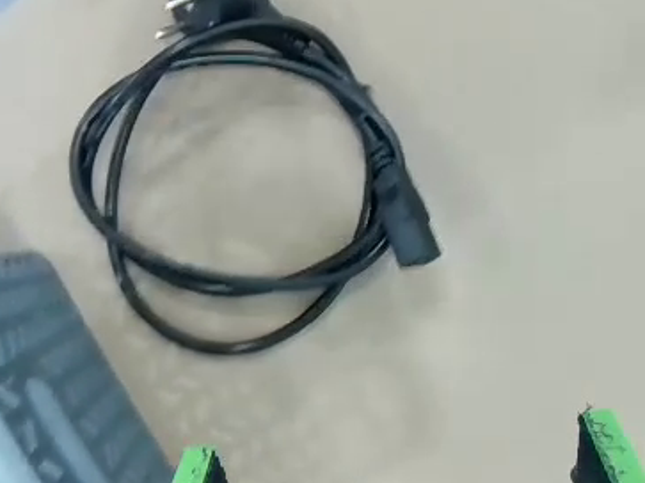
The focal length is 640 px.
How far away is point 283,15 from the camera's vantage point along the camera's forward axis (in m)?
0.311

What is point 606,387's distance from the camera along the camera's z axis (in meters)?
0.329

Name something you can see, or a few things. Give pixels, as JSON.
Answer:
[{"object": "coiled black cable", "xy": [249, 176]}]

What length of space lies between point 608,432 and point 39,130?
1.009ft

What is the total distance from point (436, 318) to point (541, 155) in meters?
0.101

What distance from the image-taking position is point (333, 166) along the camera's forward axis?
319 mm

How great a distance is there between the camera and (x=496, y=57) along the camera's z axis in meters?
0.312

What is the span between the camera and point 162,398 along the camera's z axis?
0.334m

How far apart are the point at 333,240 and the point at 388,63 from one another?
0.094m

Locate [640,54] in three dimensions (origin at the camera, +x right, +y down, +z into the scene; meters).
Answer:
(0.170, -0.103, 0.309)

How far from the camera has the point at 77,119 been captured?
0.318 metres

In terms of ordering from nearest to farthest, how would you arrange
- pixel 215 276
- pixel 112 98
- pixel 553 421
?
pixel 112 98
pixel 215 276
pixel 553 421

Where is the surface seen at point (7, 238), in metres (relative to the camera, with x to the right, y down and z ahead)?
(-0.173, -0.002, 0.326)

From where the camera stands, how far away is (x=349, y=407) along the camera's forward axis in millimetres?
332

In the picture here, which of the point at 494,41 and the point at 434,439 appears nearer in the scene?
the point at 494,41

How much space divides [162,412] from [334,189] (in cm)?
15.2

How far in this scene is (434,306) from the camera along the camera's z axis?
325 millimetres
